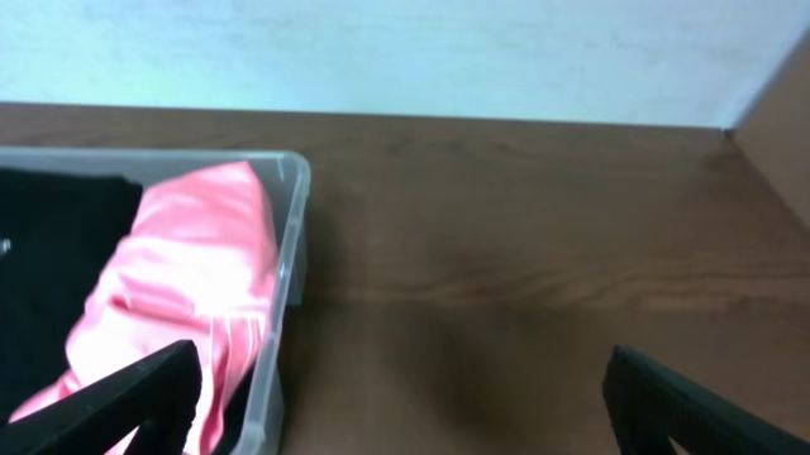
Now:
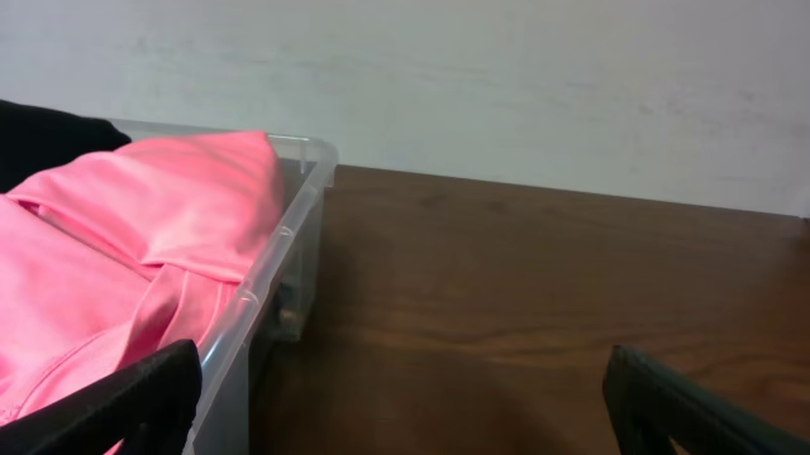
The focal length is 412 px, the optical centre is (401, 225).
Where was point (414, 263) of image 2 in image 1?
[383, 220]
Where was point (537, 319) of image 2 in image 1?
[479, 263]
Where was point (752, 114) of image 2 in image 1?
[686, 42]
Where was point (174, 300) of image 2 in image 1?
[226, 344]
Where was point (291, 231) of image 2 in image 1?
[288, 270]
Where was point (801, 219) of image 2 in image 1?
[722, 130]
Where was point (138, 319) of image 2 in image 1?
[212, 365]
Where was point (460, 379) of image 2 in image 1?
[420, 321]
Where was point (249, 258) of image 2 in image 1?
[264, 298]
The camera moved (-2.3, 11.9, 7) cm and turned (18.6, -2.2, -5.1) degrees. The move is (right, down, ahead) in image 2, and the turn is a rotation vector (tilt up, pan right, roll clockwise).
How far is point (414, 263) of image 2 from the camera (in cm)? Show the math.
Same point in image 1: (383, 220)
Lens distortion: small
Without the rotation = (383, 220) rotated by (-18.6, 2.2, 5.1) degrees = (393, 357)
Parallax in y = 357 - 263 = 94 px
Pixels from centre = 357 - 225 = 132 px
Depth = (focal length * move down - pixels from centre * move ahead) / parallax = (412 * 11.9 - 132 * 7) / 94 = (4902.8 - 924) / 94 = 3978.8 / 94 = 42.3 cm
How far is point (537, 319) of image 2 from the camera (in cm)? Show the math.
Same point in image 1: (479, 263)
Lens distortion: small
Without the rotation = (479, 263) rotated by (-18.6, 2.2, 5.1) degrees = (493, 417)
Parallax in y = 417 - 319 = 98 px
Pixels from centre = 417 - 225 = 192 px
Depth = (focal length * move down - pixels from centre * move ahead) / parallax = (412 * 11.9 - 192 * 7) / 98 = (4902.8 - 1344) / 98 = 3558.8 / 98 = 36.3 cm
